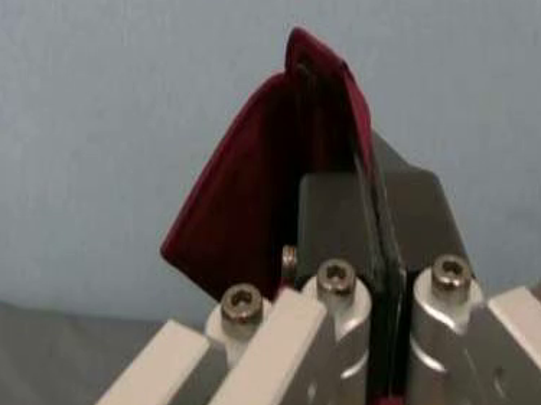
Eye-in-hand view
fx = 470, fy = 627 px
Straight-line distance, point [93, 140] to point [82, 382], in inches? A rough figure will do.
around 6 in
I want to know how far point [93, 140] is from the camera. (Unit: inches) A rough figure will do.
around 17 in
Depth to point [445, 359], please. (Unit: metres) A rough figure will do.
around 0.09 m
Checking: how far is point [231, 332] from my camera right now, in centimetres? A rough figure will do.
around 9 cm
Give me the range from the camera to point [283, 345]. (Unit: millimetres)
around 76 mm
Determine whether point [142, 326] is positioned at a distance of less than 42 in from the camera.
yes
